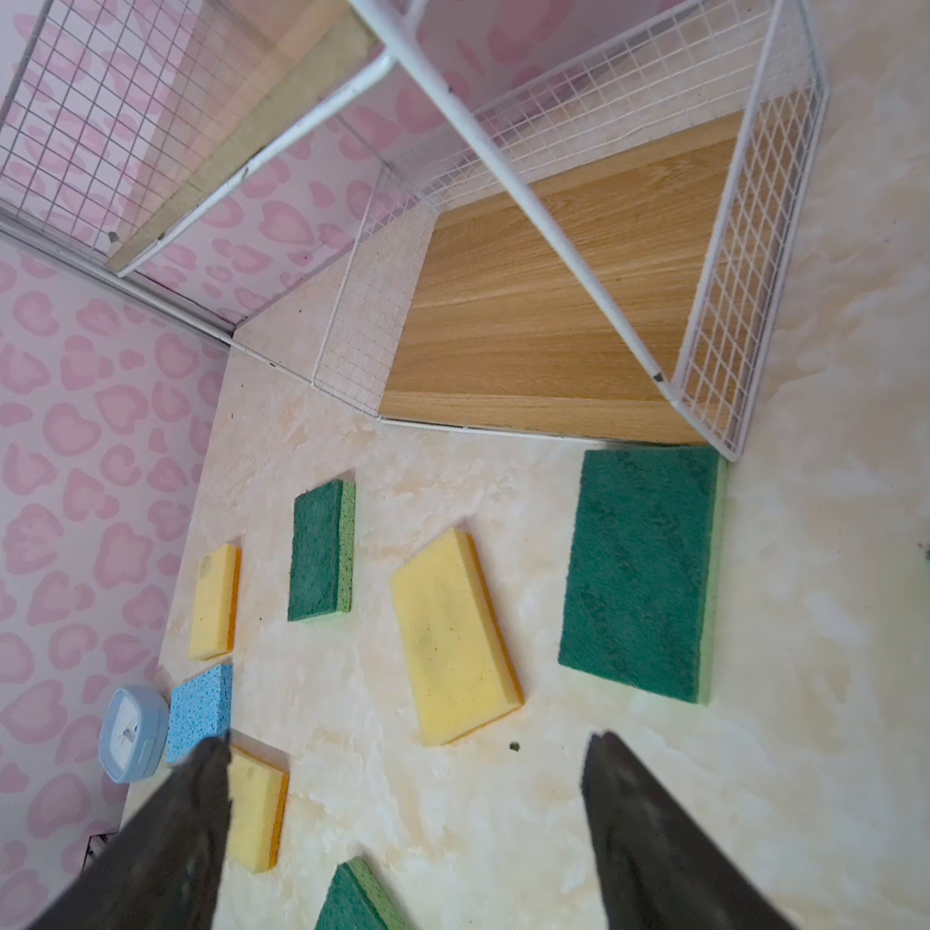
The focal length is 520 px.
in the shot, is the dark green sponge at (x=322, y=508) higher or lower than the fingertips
higher

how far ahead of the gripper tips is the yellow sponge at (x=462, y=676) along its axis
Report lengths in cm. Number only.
17.3

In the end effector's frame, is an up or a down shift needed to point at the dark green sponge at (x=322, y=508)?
down

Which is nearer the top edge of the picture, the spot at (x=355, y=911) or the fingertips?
the fingertips

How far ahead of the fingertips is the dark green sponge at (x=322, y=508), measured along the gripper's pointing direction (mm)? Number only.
358

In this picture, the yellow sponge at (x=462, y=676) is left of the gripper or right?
right

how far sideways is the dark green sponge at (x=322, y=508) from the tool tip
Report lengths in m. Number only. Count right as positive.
-0.071

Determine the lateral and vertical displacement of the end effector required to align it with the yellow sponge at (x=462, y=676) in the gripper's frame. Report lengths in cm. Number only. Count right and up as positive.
(3.9, -16.7)

